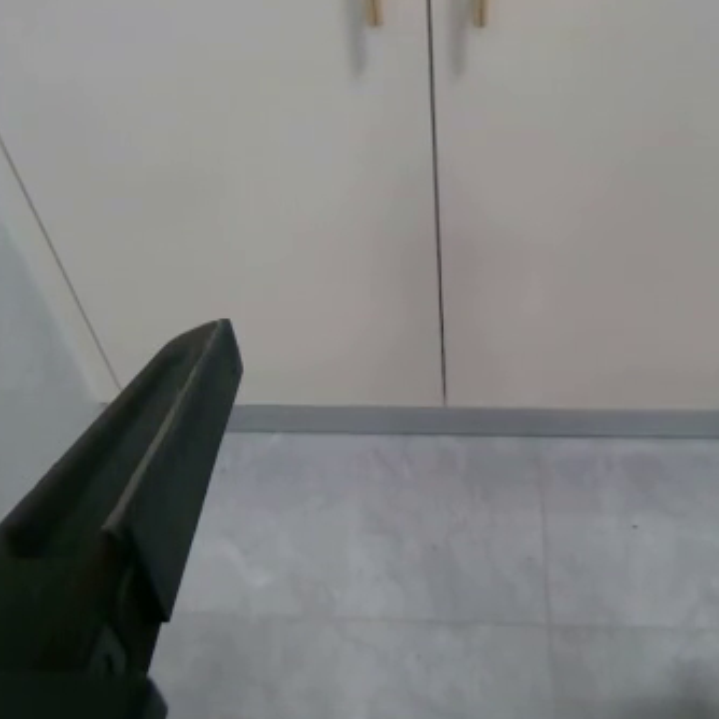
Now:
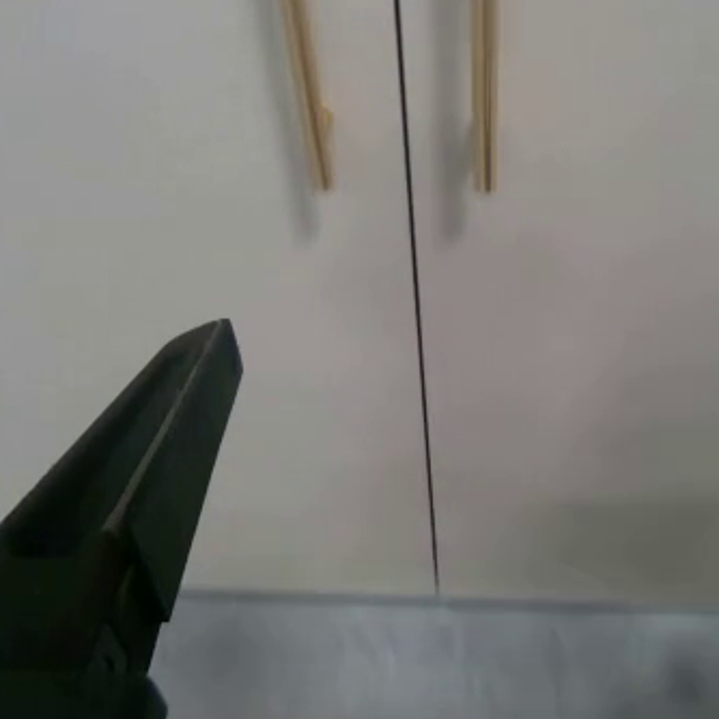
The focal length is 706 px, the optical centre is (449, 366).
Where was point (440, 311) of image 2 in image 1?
[449, 127]
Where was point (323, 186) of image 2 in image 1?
[374, 23]
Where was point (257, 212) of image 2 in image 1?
[333, 48]
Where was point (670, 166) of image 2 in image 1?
[594, 16]
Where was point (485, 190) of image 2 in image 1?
[478, 30]
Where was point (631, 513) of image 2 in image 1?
[588, 313]
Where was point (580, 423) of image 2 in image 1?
[546, 225]
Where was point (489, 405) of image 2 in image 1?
[482, 209]
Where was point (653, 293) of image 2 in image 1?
[590, 113]
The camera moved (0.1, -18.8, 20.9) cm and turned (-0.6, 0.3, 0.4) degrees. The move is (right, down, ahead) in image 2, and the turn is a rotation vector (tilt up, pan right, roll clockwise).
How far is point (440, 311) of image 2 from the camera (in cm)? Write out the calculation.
Match in image 1: (449, 127)
Lens distortion: small
Corrected for the turn = (449, 127) rotated by (0.6, -0.3, -0.4) degrees = (444, 119)
Disparity in y = 119 - 311 = -192 px
Pixels from centre = 119 - 366 = -247 px
Depth = (focal length * move down - pixels from centre * move ahead) / disparity = (706 * (-18.8) - (-247) * 20.9) / (-192) = (-13272.8 - (-5162.3)) / (-192) = -8110.5 / (-192) = 42.2 cm
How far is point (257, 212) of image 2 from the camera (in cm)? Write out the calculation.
Match in image 1: (333, 48)
Lens distortion: small
Corrected for the turn = (333, 48) rotated by (0.6, -0.3, -0.4) degrees = (326, 40)
Disparity in y = 40 - 212 = -172 px
Pixels from centre = 40 - 366 = -326 px
Depth = (focal length * move down - pixels from centre * move ahead) / disparity = (706 * (-18.8) - (-326) * 20.9) / (-172) = (-13272.8 - (-6813.4)) / (-172) = -6459.4 / (-172) = 37.6 cm
